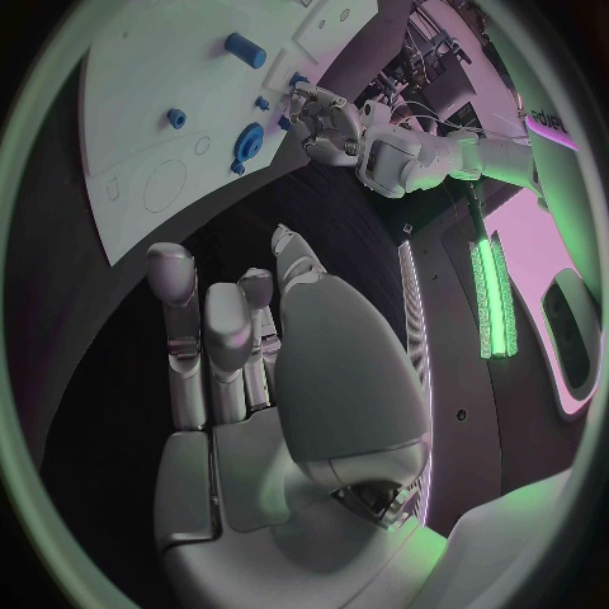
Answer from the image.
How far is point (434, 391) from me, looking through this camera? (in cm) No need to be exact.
107
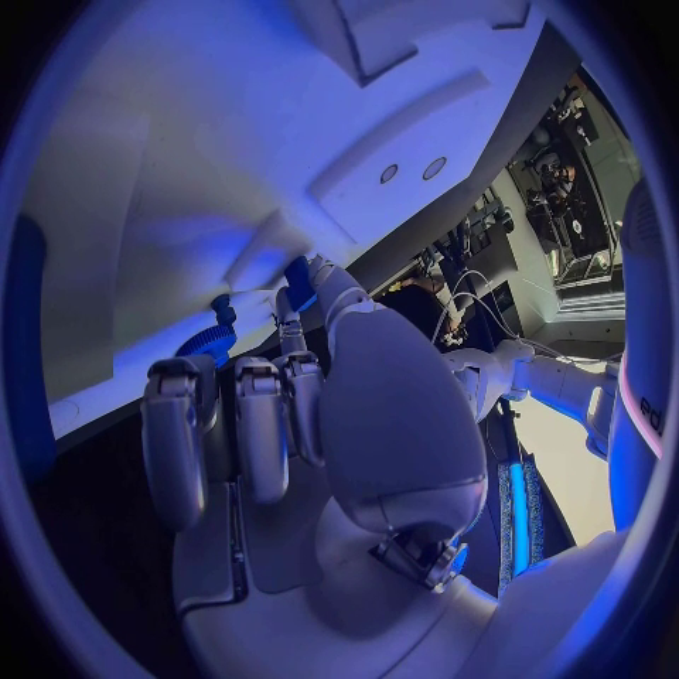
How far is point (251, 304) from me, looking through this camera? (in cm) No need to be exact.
16
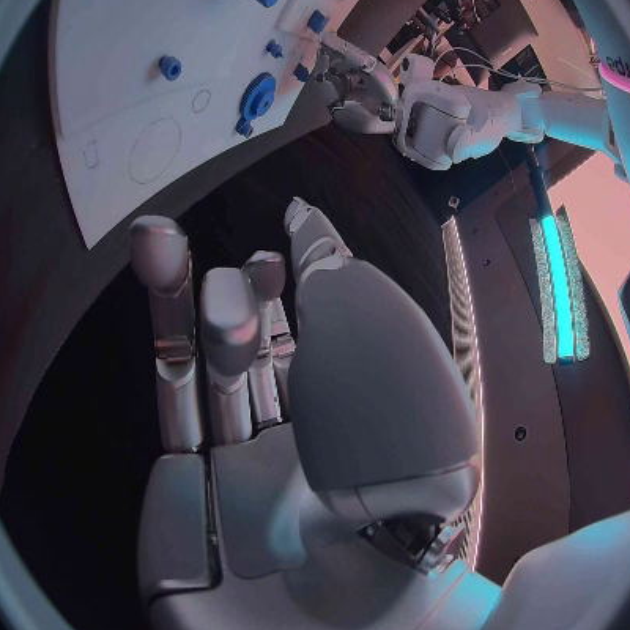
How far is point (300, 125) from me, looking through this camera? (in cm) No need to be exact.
48
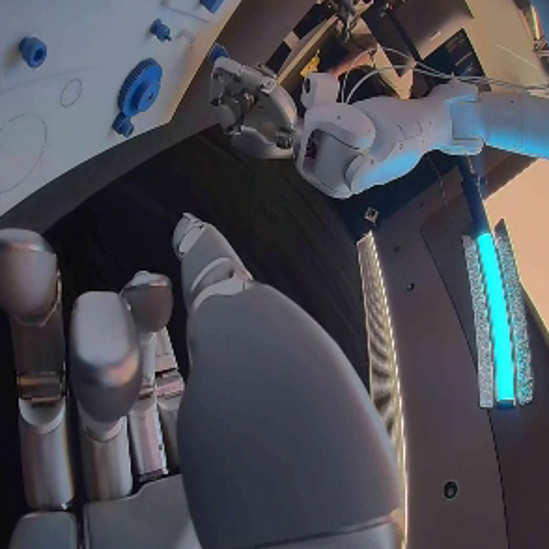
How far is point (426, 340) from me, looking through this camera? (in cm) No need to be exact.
161
